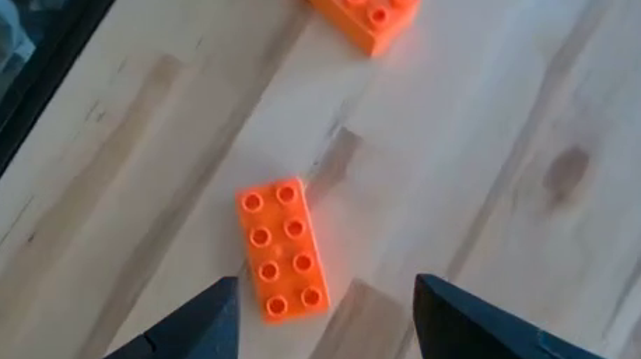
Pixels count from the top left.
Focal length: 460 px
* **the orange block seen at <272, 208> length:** 6.3 centimeters
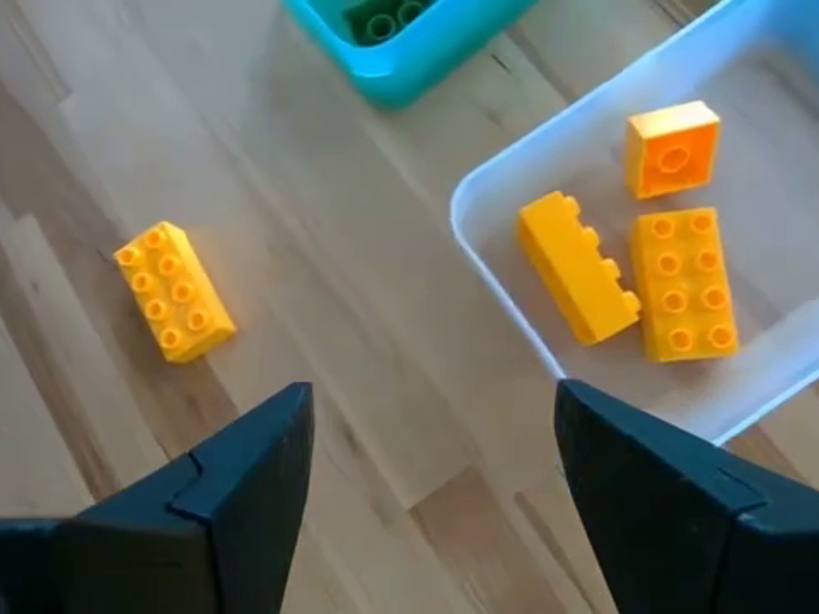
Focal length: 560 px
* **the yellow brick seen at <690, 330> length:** 6.2 centimeters
